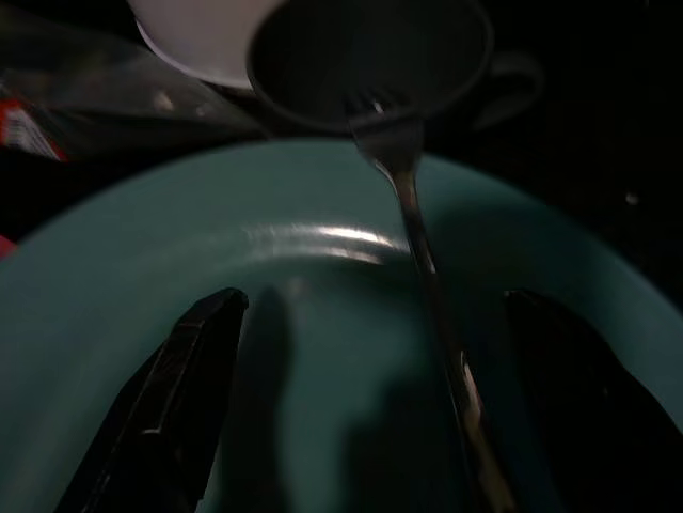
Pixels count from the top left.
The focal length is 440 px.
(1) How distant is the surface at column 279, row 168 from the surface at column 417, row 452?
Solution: roughly 92mm
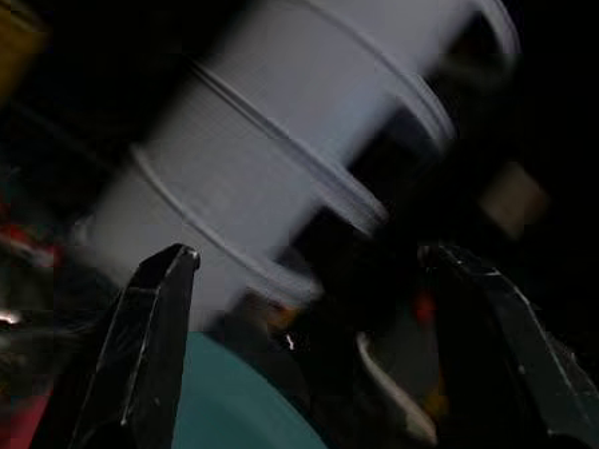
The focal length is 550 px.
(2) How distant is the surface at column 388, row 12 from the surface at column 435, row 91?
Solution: roughly 87mm
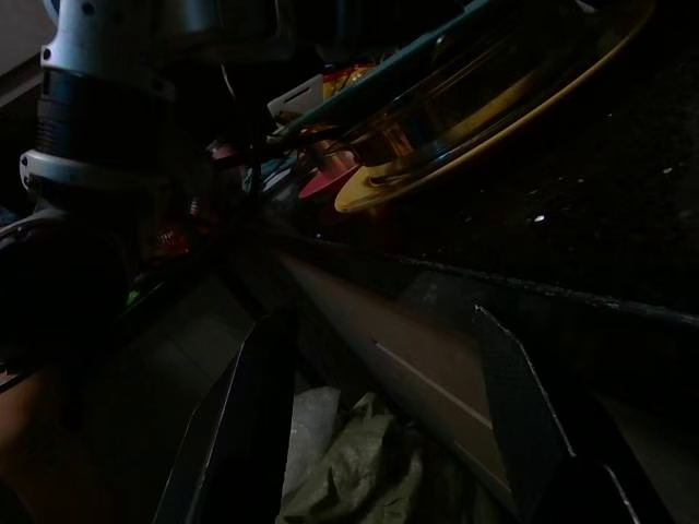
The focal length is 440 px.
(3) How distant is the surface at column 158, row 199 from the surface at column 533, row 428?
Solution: roughly 234mm
